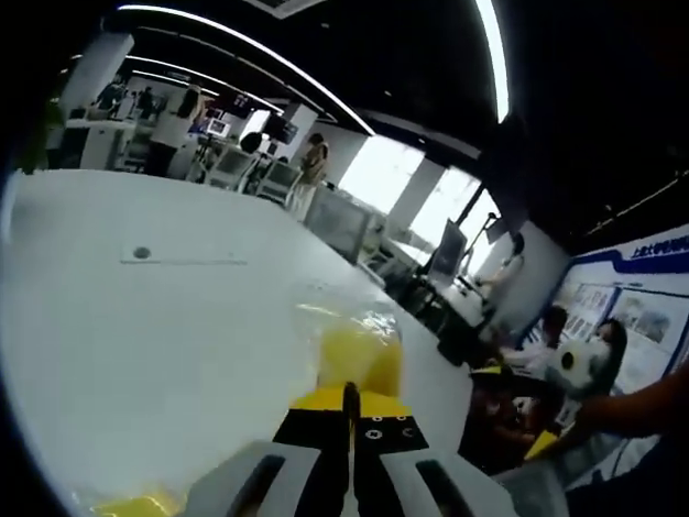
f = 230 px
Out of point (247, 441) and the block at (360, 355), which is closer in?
Of the two, point (247, 441) and the block at (360, 355), the one nearest the camera is the block at (360, 355).
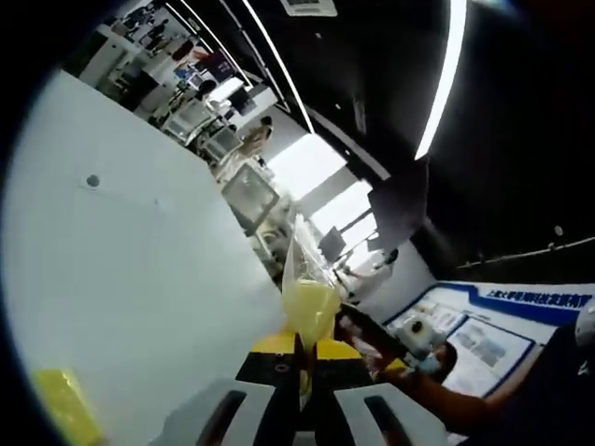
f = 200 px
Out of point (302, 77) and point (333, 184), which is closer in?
Of the two, point (302, 77) and point (333, 184), the one nearest the camera is point (302, 77).
